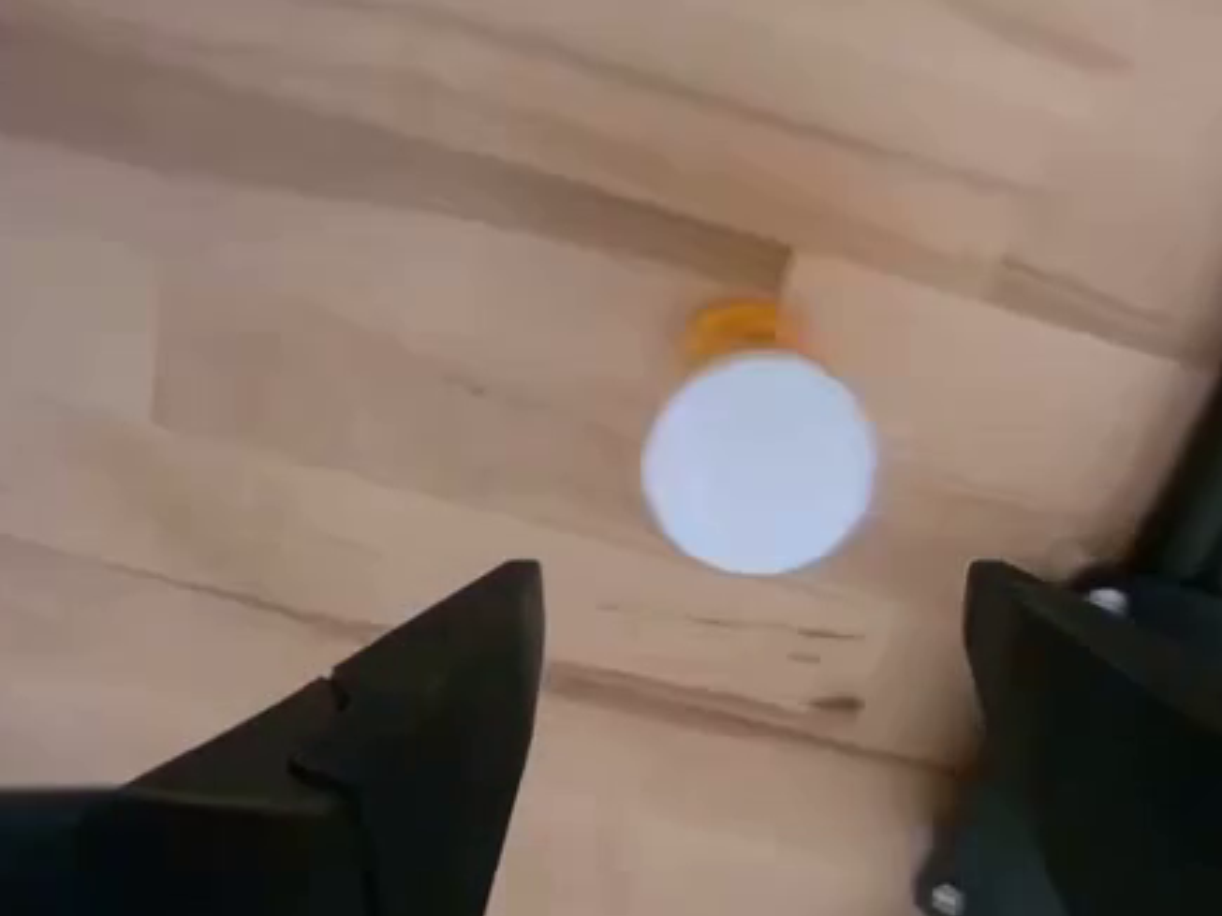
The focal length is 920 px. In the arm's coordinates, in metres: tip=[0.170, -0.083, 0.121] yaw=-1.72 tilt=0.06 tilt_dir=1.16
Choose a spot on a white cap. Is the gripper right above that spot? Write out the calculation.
White cap: at (757, 456)
Where the gripper would land: (754, 411)
Offset right in the image: about 0.001 m
Offset up in the image: about -0.009 m
Image right, in the arm's axes = (cos(yaw), sin(yaw)) = (cos(-1.72), sin(-1.72)) = (-0.149, -0.989)
Image up, in the arm's axes = (-sin(yaw), cos(yaw)) = (0.989, -0.149)
Move = offset right * image right + offset up * image up = 0.001 * (-0.149, -0.989) + (-0.009) * (0.989, -0.149) = (-0.009, 0.000) m
Target = tip + move = (0.170, -0.083) + (-0.009, 0.000) = (0.161, -0.083) m
Length of the move = sqrt((-0.009)^2 + 0.000^2) = 0.009 m
Lined up (within 0.02 m)? 0.009 < 0.02, so yes
